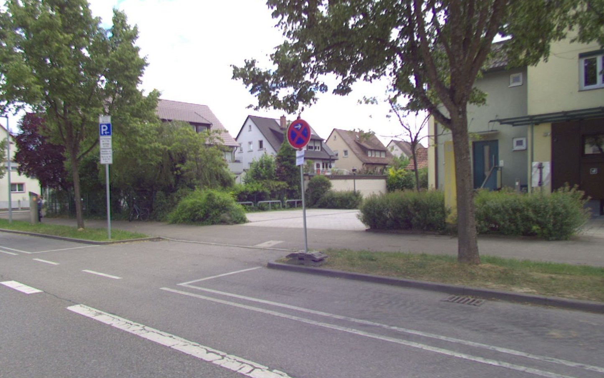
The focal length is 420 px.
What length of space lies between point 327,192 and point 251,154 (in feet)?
91.4

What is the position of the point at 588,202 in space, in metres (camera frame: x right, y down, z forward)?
(6.64, 0.32, 10.43)

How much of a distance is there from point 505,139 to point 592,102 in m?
3.49

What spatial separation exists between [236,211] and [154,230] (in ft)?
11.3

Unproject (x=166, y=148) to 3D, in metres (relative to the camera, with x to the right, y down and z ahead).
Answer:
(-6.60, -1.91, 19.79)

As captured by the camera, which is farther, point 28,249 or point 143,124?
point 143,124

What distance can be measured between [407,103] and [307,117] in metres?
3.08

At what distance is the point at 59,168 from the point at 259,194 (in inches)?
515

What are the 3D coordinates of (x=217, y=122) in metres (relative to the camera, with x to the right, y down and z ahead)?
(-9.83, -7.43, 47.44)

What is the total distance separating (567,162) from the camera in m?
16.6

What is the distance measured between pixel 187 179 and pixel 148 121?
13.6 feet

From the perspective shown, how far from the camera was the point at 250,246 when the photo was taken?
12.0m

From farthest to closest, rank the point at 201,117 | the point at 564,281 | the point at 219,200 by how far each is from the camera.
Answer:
the point at 201,117 > the point at 219,200 > the point at 564,281

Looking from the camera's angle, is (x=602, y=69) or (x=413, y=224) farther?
(x=413, y=224)

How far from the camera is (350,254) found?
927cm

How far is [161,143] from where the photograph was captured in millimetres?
19663

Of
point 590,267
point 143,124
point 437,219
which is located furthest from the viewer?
point 143,124

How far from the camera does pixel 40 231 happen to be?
1753cm

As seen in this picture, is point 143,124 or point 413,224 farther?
point 143,124

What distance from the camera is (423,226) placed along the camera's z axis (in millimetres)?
12072

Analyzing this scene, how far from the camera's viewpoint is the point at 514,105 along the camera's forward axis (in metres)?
18.9

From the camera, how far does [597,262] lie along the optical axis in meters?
7.93

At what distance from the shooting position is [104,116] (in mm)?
15734
